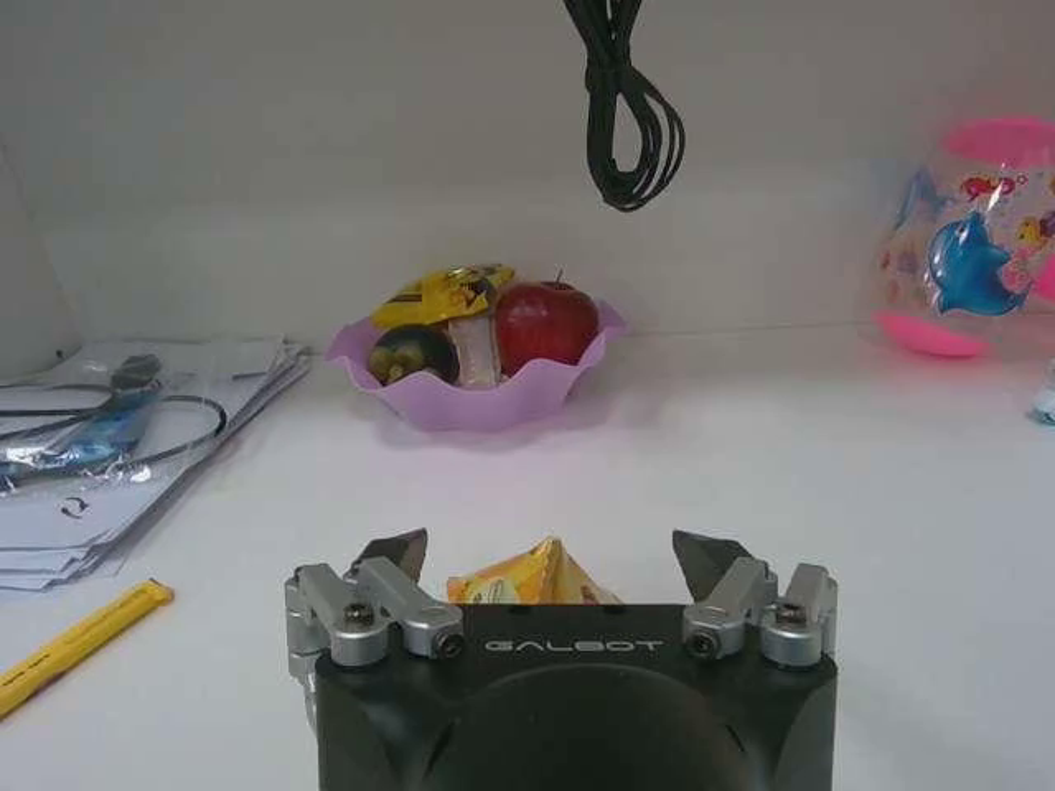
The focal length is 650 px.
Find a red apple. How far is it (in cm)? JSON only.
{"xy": [544, 320], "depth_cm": 46.1}
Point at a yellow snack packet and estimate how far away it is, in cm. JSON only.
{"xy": [459, 292], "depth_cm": 48.5}
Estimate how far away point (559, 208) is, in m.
0.552
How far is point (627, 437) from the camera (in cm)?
43.2
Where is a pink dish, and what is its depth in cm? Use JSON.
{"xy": [431, 404], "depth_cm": 41.9}
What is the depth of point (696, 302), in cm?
58.4
